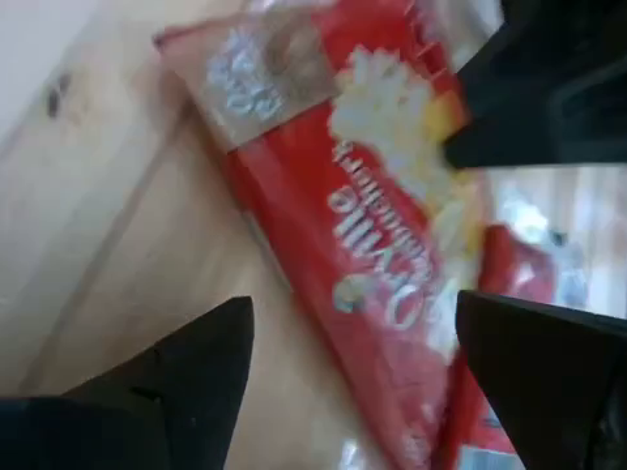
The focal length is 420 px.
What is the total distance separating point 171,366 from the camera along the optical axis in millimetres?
71

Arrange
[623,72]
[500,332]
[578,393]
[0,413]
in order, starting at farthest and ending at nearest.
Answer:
[623,72] → [500,332] → [578,393] → [0,413]

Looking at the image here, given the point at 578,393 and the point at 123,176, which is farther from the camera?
the point at 123,176

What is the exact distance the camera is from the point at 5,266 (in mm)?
102

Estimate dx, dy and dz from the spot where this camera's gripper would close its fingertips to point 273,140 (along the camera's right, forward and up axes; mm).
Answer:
(-22, 12, 47)

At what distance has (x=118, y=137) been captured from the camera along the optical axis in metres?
0.121

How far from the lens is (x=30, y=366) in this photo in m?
0.099

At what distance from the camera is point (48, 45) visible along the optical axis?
114 millimetres

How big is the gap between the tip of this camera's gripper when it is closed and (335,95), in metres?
0.066

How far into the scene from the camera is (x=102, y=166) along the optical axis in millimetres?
118

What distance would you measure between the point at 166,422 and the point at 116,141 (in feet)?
0.283

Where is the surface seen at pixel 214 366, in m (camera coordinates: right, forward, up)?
(-0.020, 0.083, -0.026)

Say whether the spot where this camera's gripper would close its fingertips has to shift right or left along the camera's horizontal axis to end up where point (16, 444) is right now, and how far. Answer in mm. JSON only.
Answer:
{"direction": "left", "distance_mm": 39}

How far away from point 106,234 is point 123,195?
1.2cm

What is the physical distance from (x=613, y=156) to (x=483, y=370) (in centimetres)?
9.2

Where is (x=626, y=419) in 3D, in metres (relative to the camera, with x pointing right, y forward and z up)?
(0.039, 0.052, -0.023)

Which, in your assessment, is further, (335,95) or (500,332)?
(335,95)

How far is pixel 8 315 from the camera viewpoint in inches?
3.93

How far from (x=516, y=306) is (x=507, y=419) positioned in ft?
0.075

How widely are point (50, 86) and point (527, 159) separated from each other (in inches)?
5.88

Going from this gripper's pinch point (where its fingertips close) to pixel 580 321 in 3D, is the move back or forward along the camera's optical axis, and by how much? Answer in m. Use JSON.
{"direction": "back", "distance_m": 0.038}

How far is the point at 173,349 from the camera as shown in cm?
7.8

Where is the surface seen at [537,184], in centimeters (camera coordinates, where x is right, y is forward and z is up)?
(12.7, 23.9, 2.8)

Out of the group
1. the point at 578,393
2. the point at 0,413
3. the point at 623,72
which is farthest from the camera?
the point at 623,72

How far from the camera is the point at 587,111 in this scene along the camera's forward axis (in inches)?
5.21

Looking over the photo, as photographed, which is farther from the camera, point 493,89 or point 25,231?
point 493,89

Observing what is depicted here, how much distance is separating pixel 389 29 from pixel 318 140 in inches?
1.85
